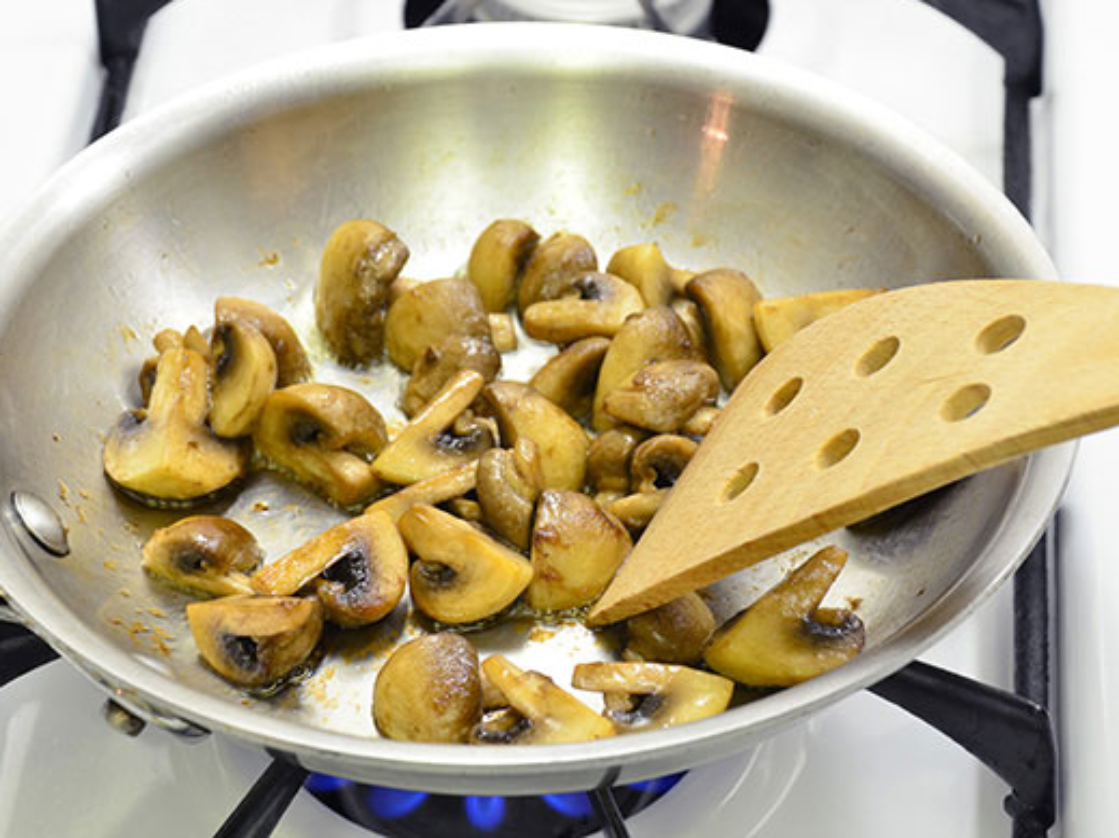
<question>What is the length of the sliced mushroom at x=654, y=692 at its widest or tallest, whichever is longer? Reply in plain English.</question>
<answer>Taking its longest dimension, the sliced mushroom at x=654, y=692 measures about 35 millimeters.</answer>
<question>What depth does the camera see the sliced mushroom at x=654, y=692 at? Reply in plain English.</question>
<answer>The sliced mushroom at x=654, y=692 appears at a camera distance of 489 millimeters.</answer>
